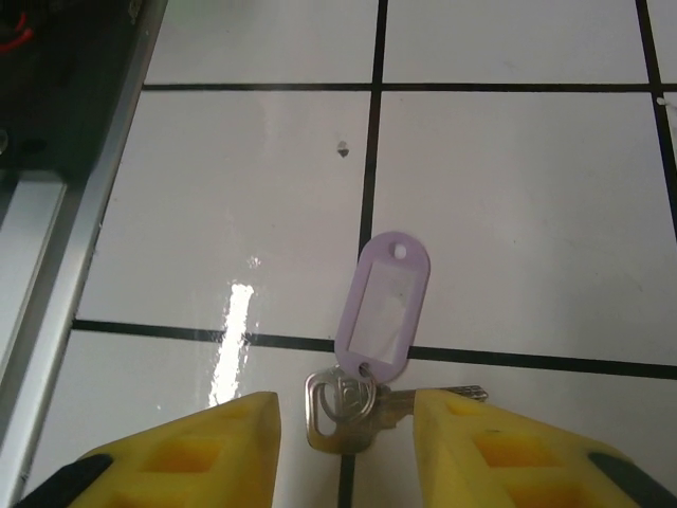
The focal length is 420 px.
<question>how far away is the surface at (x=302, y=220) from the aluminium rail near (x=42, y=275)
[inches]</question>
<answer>Somewhere around 3.8 in.</answer>
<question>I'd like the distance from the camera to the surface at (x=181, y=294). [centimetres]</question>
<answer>Roughly 14.2 cm.</answer>
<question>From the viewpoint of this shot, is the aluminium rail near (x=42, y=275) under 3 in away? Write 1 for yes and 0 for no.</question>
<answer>0</answer>
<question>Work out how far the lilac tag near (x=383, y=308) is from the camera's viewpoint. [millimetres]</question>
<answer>133 mm or so.</answer>
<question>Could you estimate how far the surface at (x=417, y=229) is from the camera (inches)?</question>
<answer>Around 5.5 in.</answer>
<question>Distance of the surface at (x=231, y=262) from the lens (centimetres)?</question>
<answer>Somewhere near 14.4 cm.</answer>
